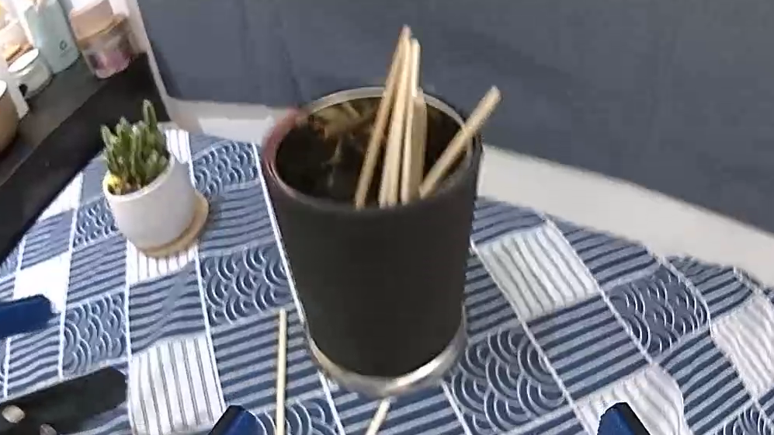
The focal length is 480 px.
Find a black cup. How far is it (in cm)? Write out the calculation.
Location: (377, 276)
Opposite edges: (290, 264), (473, 214)
Apparent size = sqrt((473 - 290)^2 + (264 - 214)^2) = 190 px
Physical size: about 9.9 cm
Depth = focal length * physical size / apparent size = 480 * 9.9 / 190 = 25.0 cm
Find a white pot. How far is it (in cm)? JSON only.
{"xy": [157, 213], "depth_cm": 35.4}
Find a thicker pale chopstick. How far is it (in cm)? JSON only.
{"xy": [377, 419], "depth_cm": 30.2}
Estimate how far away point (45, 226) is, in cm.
41.5
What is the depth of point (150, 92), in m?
0.547
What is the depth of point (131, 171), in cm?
33.4
